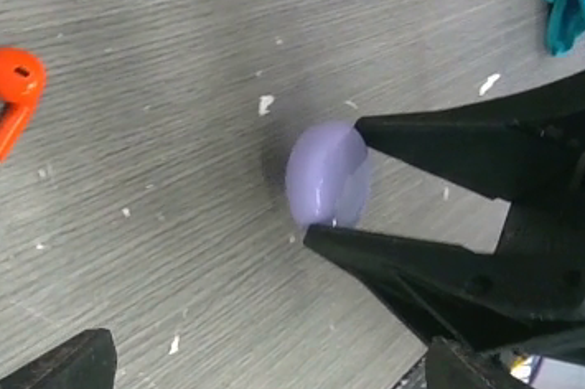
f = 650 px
<question>If the red earbud located at <10, 71> were reflected across the gripper in the camera view, which side of the gripper would it end up on, right or left?</question>
<answer>Right.</answer>
<question>If something is placed just left of the lilac earbud located at <330, 165> in the picture, is it on the side of the lilac earbud located at <330, 165> that faces the red earbud located at <10, 71>?</question>
<answer>Yes.</answer>
<question>Which has less clearance from the photo's bottom edge, the lilac earbud located at <330, 165> or the red earbud located at <10, 71>?</question>
<answer>The lilac earbud.</answer>
